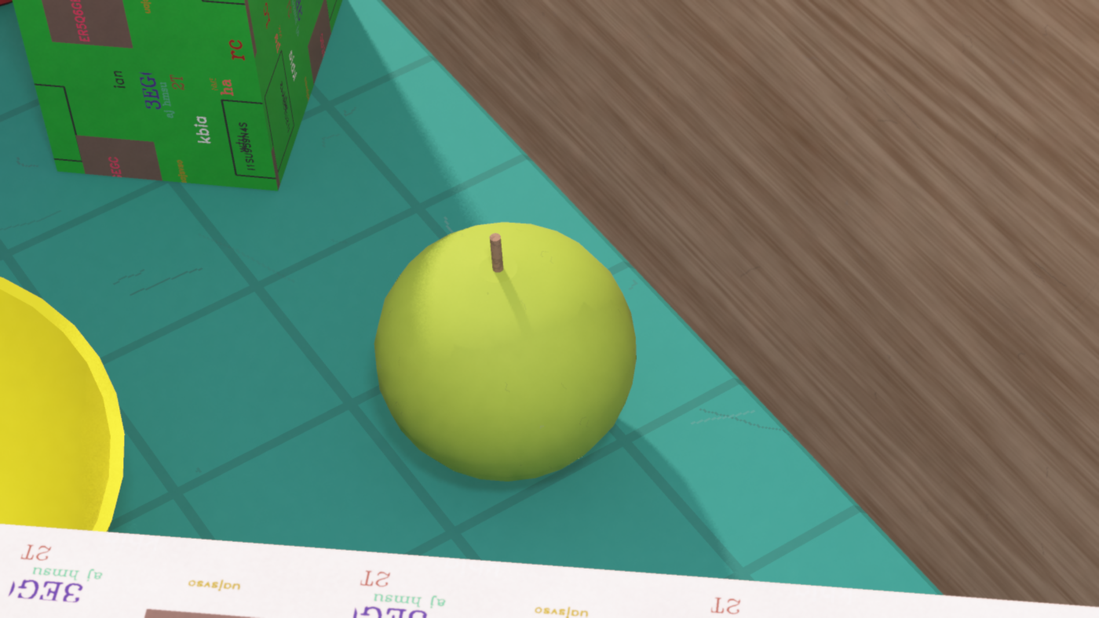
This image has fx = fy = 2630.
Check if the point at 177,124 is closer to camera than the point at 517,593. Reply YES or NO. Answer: NO.
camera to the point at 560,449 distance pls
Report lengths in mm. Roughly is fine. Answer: Approx. 591 millimetres.
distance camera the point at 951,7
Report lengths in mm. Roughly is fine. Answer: Approx. 948 millimetres.
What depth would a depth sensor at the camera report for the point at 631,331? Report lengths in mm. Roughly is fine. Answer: Approx. 600 millimetres.
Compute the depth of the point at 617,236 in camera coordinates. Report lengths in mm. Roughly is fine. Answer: Approx. 1318 millimetres.
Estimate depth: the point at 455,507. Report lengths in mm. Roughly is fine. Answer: Approx. 612 millimetres.
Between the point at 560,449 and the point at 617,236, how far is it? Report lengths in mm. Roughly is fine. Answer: Approx. 731 millimetres.
